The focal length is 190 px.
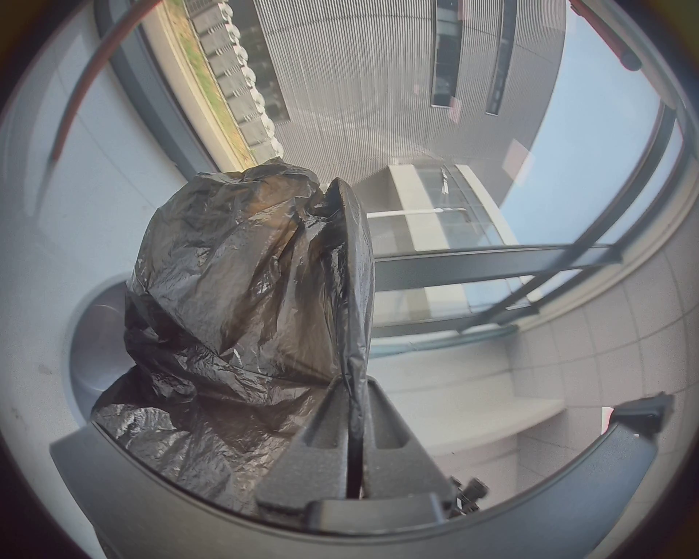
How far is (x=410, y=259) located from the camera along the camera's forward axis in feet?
3.09

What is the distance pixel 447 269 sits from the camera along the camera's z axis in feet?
2.95

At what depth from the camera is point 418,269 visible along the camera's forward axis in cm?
91.8

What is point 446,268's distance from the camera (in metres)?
0.90
